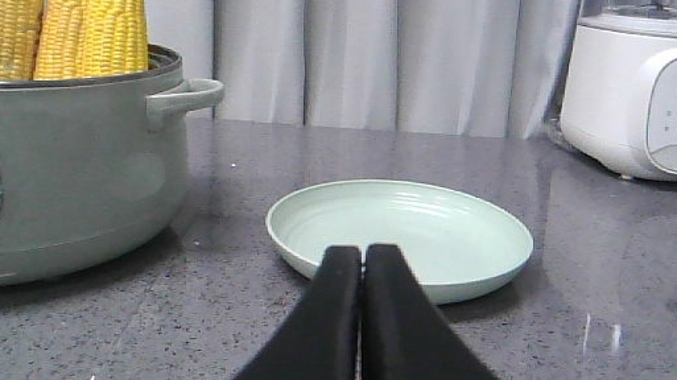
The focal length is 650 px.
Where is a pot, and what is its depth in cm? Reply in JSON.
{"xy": [65, 170], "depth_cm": 39.1}
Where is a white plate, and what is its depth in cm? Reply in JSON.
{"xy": [463, 246], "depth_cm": 50.3}
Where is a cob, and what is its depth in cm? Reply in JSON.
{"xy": [12, 8], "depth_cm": 51.3}
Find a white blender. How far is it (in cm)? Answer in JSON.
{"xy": [675, 87], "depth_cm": 67.6}
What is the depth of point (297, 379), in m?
0.074
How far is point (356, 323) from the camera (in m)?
0.091
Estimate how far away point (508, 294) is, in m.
0.446
